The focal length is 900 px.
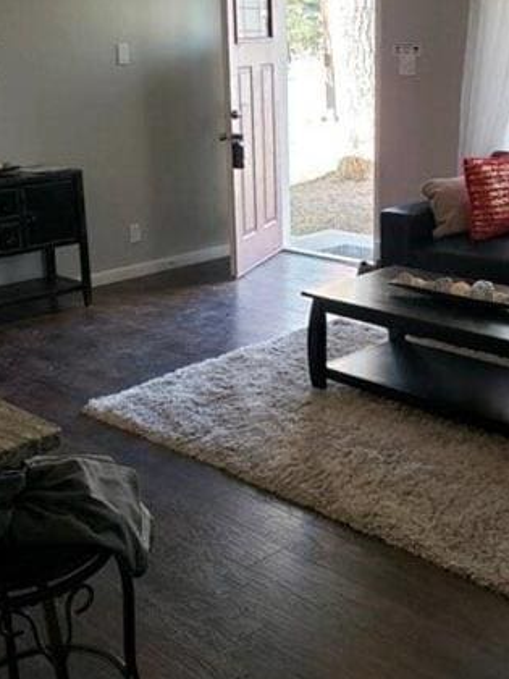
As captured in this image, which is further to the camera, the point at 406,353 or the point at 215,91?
the point at 215,91

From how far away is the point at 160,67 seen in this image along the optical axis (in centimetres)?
584

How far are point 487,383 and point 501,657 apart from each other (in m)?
1.51

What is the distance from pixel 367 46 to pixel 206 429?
618cm

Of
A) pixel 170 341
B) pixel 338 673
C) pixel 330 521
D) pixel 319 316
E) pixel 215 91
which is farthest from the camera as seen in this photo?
pixel 215 91

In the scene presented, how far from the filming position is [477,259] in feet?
14.0

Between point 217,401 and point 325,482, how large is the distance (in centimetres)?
82

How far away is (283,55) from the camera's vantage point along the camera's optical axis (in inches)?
243

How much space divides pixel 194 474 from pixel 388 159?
3.21 meters

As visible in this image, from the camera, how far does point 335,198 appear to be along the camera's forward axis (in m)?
8.43

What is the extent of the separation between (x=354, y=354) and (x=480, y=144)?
1893mm

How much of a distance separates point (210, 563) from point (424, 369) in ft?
4.75

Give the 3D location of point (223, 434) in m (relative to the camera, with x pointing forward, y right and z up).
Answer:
(3.45, -0.12, -0.36)

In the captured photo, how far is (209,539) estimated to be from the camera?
281cm

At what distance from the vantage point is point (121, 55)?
220 inches

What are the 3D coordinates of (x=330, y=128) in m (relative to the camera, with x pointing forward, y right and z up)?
(8.93, 0.76, 2.12)

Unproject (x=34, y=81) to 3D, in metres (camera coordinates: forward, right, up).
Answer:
(5.20, -1.29, 1.52)

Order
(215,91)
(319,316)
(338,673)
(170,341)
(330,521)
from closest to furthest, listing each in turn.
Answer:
(338,673)
(330,521)
(319,316)
(170,341)
(215,91)

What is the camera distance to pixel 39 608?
2594 mm

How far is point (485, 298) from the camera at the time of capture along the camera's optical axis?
3.43m

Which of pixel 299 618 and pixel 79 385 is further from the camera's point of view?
pixel 79 385

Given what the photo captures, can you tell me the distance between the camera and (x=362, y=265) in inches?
214

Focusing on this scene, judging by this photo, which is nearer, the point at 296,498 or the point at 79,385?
the point at 296,498
